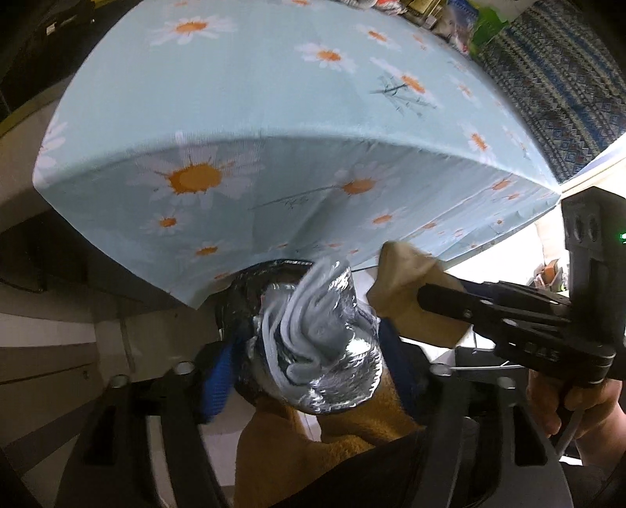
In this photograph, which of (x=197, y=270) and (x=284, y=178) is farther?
(x=197, y=270)

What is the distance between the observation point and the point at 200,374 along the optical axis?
0.07 metres

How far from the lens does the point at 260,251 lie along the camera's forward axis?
29.0cm

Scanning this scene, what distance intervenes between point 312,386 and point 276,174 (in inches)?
3.91

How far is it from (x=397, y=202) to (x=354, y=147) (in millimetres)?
112

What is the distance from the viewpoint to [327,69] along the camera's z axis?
4.26 inches

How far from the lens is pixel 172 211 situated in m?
0.12

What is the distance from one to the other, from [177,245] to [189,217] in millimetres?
52

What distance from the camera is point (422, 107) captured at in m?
0.13

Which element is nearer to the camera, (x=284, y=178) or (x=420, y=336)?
(x=284, y=178)

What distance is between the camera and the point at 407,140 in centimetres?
11.3

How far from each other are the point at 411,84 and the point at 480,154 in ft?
0.26

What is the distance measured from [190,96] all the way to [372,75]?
4.59 inches

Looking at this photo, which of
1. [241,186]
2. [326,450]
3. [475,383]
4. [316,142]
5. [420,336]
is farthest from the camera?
[326,450]

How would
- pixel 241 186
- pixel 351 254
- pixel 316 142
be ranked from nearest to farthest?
pixel 316 142 → pixel 241 186 → pixel 351 254

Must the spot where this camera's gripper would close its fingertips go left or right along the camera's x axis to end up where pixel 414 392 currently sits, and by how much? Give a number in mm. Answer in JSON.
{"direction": "right", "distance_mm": 33}

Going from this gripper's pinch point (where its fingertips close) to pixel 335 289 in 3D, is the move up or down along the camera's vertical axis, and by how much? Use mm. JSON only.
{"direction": "up", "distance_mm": 25}

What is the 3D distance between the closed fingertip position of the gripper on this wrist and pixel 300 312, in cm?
5.4

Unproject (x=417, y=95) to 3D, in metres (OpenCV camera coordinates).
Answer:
(0.077, -0.124, 0.137)

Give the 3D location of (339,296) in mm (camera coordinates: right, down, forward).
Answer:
(9, 12, 84)

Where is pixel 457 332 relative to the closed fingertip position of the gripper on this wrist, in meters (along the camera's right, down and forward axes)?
(0.096, 0.013, 0.006)

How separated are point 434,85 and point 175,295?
0.43m

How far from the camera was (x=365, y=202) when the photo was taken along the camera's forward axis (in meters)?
0.19

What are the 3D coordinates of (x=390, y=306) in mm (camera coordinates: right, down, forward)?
(50, 30, 152)

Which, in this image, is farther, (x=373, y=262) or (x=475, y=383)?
(x=373, y=262)

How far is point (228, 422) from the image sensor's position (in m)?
0.73

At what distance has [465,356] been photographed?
109.0cm
